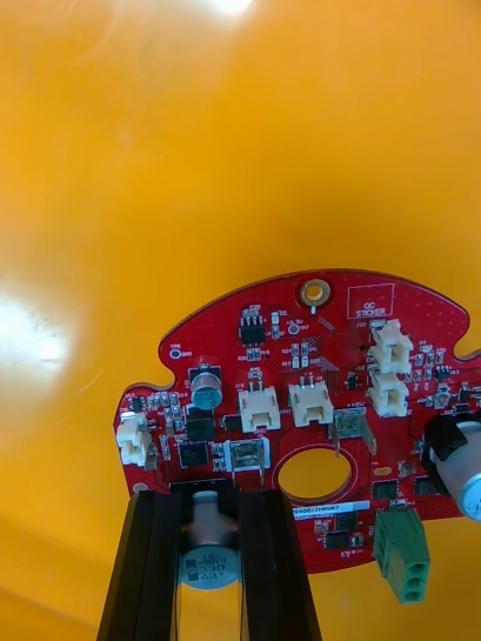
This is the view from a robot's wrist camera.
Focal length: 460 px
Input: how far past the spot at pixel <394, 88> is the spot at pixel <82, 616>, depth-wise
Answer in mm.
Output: 89mm.
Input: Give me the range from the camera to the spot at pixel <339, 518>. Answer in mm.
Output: 122mm.
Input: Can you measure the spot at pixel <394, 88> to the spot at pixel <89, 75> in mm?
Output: 73mm.
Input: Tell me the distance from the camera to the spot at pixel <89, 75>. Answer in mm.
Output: 105mm.
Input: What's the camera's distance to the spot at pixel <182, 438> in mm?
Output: 107mm.
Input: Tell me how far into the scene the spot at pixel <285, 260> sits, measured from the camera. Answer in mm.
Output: 125mm.
